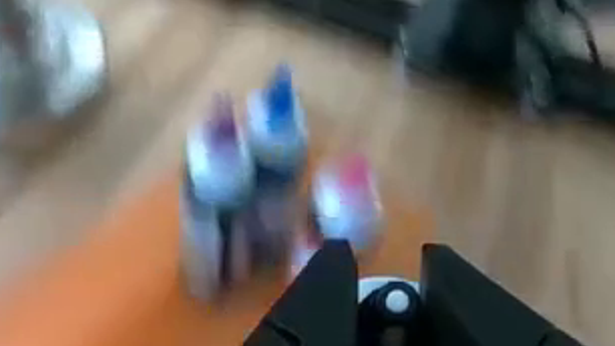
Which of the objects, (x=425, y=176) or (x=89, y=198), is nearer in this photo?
(x=89, y=198)

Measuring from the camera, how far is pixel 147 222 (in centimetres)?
39.9

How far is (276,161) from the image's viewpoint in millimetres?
320

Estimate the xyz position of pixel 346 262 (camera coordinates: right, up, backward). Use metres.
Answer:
(0.006, -0.013, -0.097)

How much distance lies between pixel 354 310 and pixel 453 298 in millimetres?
16

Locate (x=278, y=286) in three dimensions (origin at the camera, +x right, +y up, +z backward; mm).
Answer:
(-16, -65, -377)

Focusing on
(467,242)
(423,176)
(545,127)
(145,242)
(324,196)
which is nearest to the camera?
(324,196)

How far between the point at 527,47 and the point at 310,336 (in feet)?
1.688

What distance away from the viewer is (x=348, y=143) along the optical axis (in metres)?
0.482

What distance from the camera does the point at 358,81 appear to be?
53.9cm

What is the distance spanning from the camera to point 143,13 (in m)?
0.567

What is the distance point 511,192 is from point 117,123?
11.24 inches

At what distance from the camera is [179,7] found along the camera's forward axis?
581 millimetres

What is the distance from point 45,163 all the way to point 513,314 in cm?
39.5

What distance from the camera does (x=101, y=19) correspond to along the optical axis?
1.802 feet

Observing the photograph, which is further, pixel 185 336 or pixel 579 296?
pixel 579 296

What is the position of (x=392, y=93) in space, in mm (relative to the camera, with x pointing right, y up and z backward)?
(71, 65, -534)

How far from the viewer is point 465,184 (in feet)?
1.539

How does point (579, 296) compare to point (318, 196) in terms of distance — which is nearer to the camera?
point (318, 196)

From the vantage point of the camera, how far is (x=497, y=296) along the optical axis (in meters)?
0.084

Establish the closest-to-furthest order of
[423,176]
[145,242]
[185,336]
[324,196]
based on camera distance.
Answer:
[324,196] < [185,336] < [145,242] < [423,176]

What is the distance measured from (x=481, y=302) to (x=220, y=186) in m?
0.221

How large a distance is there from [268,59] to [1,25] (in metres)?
0.209
